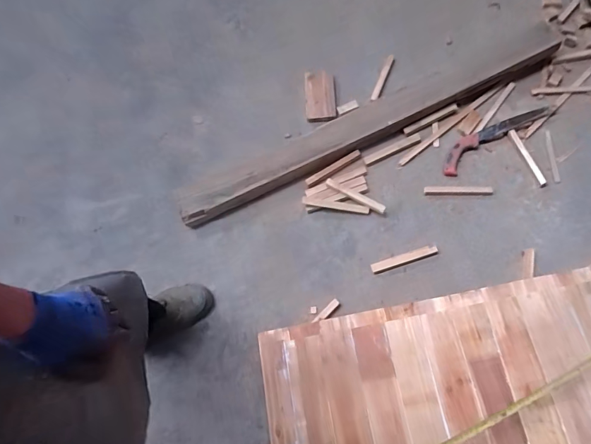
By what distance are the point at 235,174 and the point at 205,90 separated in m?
0.374

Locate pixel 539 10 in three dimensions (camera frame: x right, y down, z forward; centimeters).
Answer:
(82.1, -71.2, 127.0)

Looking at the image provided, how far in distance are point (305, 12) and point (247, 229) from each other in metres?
0.772

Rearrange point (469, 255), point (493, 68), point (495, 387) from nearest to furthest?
point (495, 387), point (469, 255), point (493, 68)

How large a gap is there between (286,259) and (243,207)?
19.5cm

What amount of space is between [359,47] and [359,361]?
0.974m

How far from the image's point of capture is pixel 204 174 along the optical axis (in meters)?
1.172

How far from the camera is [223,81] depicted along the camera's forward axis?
4.298 feet

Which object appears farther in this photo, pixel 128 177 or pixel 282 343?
pixel 128 177

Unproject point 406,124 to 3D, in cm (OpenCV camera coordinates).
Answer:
(32.6, -28.4, 113.4)

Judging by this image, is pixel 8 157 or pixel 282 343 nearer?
pixel 282 343

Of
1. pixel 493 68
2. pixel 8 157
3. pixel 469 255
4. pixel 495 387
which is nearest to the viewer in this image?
pixel 495 387

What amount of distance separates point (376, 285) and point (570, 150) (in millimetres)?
695

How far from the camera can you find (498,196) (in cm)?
106.0

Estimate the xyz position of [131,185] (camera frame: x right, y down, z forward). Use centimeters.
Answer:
(-48.4, -10.8, 122.0)

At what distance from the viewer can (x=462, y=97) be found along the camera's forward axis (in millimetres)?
1149

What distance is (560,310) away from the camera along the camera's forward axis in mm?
823

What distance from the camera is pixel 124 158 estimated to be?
126.3 cm

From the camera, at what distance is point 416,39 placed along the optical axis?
4.106 feet

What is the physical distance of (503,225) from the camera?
3.391ft

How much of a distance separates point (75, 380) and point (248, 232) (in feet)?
1.916

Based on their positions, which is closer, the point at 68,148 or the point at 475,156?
the point at 475,156

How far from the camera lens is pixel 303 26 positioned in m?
1.328
